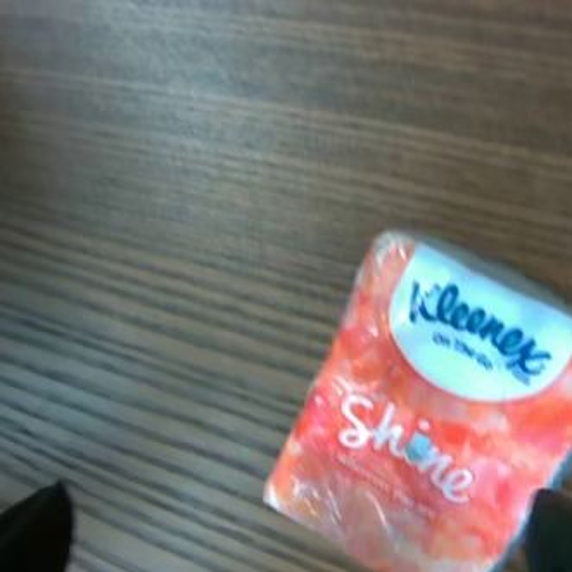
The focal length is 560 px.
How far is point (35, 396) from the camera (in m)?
0.19
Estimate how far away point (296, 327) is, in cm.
15.3
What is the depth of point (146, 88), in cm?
15.6
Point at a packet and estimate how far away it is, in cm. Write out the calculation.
Location: (470, 382)
Endpoints: (327, 358), (553, 485)
Size in pixels = √((553 - 327)² + (485 - 358)²) = 259 px
True size ≈ 5.4 cm
Distance = focal length × true size / size in pixels = 560 × 5.4 / 259 = 11.7 cm
